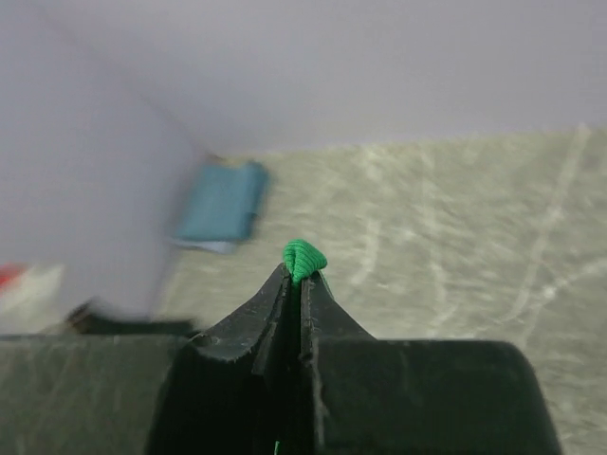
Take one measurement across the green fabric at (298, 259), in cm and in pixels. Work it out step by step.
Real size ~ 1.3 cm
Edges: (287, 268), (315, 248)
Size in pixels = sqrt((315 - 287)**2 + (268 - 248)**2) = 34 px
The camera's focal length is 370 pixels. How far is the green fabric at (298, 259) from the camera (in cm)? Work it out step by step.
Distance from the camera = focal length * real size / size in pixels = 370 * 1.3 / 34 = 14.1 cm
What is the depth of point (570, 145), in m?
0.56
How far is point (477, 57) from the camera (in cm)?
51.5
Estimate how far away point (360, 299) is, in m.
0.61
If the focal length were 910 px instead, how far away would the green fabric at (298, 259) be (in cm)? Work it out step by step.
Distance from the camera = focal length * real size / size in pixels = 910 * 1.3 / 34 = 34.8 cm
